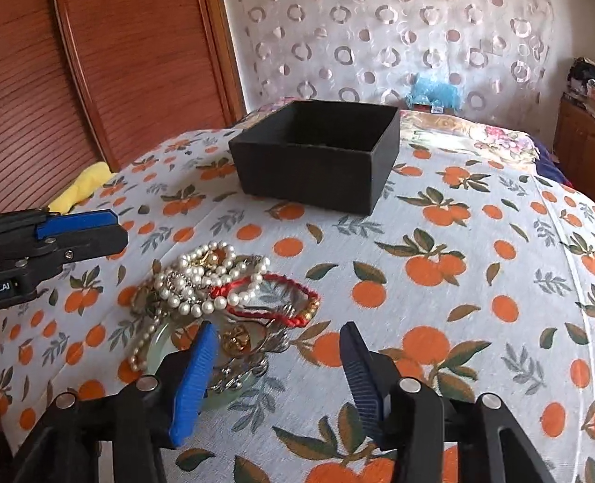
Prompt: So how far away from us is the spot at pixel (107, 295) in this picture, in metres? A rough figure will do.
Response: Roughly 0.20m from the viewpoint.

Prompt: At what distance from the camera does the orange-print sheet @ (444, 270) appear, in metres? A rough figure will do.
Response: 0.18m or so.

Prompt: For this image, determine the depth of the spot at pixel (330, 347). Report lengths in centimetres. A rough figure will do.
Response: The depth is 15cm.

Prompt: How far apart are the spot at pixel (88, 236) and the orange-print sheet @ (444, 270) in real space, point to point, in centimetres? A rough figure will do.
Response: 22cm

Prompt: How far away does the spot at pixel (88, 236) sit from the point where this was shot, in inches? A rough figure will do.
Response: 5in, roughly.

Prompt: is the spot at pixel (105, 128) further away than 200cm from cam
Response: nope

